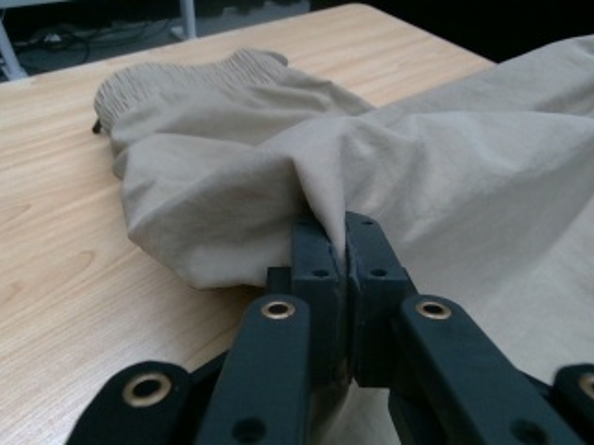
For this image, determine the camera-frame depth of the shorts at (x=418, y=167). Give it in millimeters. Around 116 millimeters.
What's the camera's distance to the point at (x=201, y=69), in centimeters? Maybe 32.9 centimeters.
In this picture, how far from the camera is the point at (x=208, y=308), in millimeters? Its depth is about 231 millimeters.
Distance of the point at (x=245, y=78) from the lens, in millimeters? It's roughly 318 millimeters from the lens.
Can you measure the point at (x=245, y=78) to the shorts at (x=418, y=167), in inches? roughly 9.3 inches
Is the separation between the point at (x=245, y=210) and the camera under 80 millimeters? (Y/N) N
